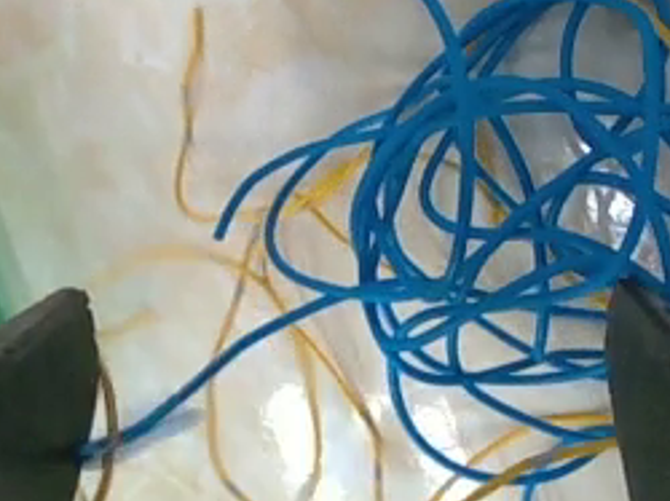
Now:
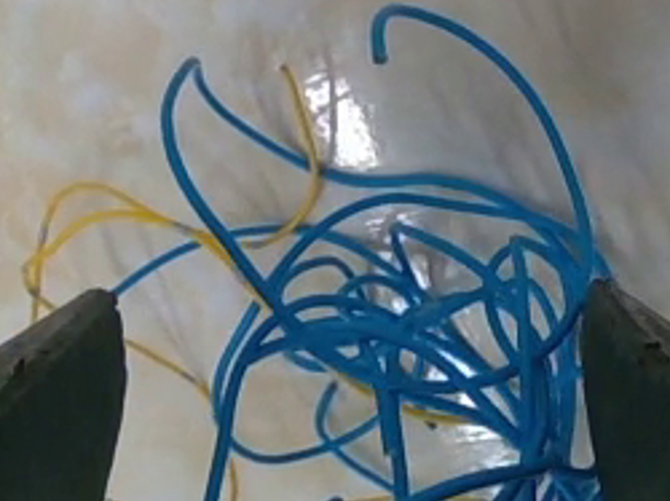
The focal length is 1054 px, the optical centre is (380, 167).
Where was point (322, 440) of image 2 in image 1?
hidden
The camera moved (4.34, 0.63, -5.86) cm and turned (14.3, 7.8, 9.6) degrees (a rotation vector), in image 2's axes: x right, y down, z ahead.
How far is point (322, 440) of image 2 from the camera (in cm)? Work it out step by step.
Match in image 1: hidden, so can't triangulate
Depth by eye ~ 23.4 cm
